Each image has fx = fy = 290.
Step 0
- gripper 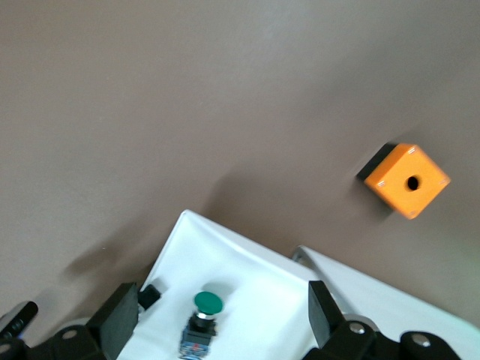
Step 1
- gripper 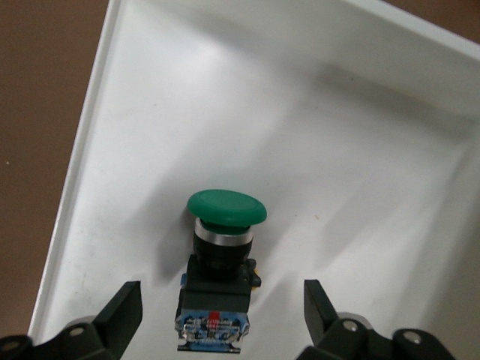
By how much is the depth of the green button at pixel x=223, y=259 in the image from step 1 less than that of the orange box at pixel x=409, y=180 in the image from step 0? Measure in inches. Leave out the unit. 10.2
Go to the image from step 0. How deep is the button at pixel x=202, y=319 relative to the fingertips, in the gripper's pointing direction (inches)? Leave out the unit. 6.9
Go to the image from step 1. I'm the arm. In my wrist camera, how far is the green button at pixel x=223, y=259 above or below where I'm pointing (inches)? up by 1.0
